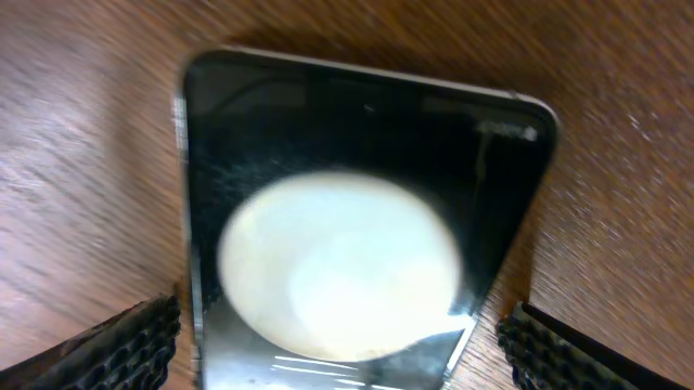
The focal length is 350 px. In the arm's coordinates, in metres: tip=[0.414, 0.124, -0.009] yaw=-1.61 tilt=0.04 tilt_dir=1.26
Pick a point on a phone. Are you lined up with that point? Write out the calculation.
Phone: at (285, 114)
Where the gripper would land: (344, 319)
Error right in the picture ≈ -0.013 m
Error up in the picture ≈ 0.055 m
Picture right, in the arm's axes = (cos(yaw), sin(yaw)) = (cos(-1.61), sin(-1.61)) = (-0.039, -0.999)
Picture up, in the arm's axes = (-sin(yaw), cos(yaw)) = (0.999, -0.039)
Move = error right · picture right + error up · picture up = -0.013 · (-0.039, -0.999) + 0.055 · (0.999, -0.039) = (0.055, 0.011) m
New position = tip + move = (0.414, 0.124) + (0.055, 0.011) = (0.469, 0.135) m
Length of the move = √(0.055² + 0.011²) = 0.056 m
Lined up (within 0.02 m)? 0.056 ≥ 0.02, so no
